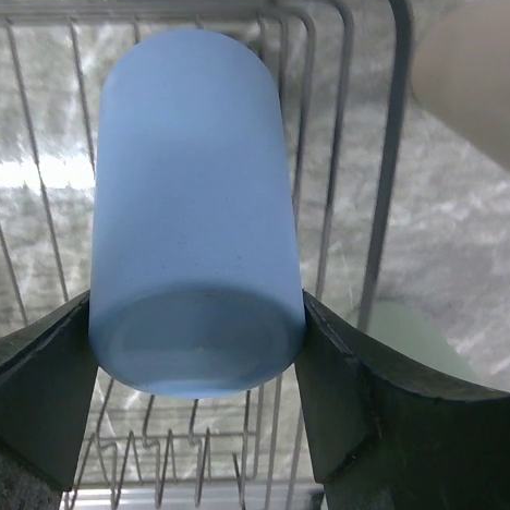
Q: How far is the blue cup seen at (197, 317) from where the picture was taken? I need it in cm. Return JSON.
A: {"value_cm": 11.3}
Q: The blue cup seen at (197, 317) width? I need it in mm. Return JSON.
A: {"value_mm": 61}
